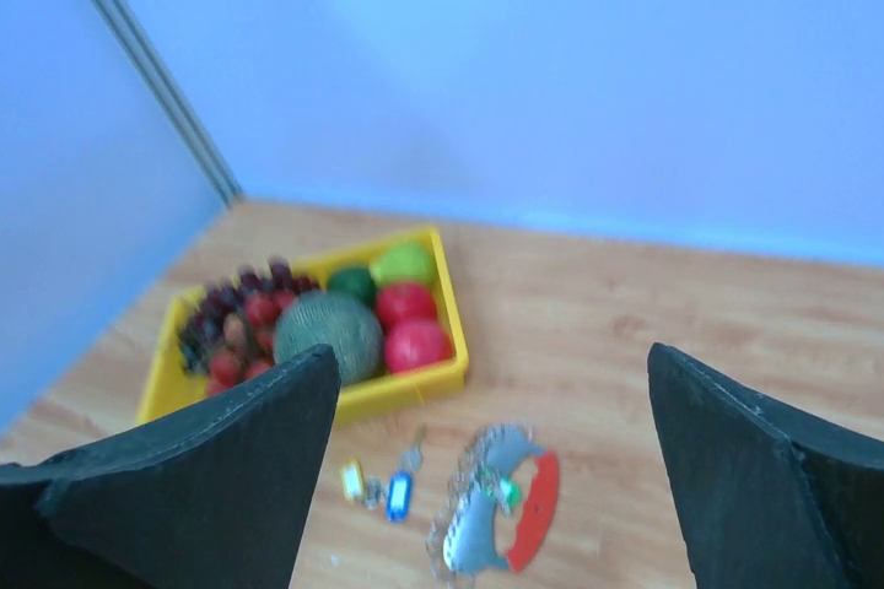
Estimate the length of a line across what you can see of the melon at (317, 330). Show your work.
Actual size ≈ 11.3 cm
Endpoints: (280, 318), (380, 351)
Size in pixels = sqrt((380 - 280)^2 + (351 - 318)^2) = 105 px
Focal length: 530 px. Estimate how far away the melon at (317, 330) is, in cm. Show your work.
Distance = focal length * actual size / size in pixels = 530 * 11.3 / 105 = 57.0 cm
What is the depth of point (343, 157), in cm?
84.8
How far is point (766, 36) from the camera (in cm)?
51.7
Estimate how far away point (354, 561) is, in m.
0.499
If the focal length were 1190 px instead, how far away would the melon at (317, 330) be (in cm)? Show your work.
Distance = focal length * actual size / size in pixels = 1190 * 11.3 / 105 = 128.1 cm
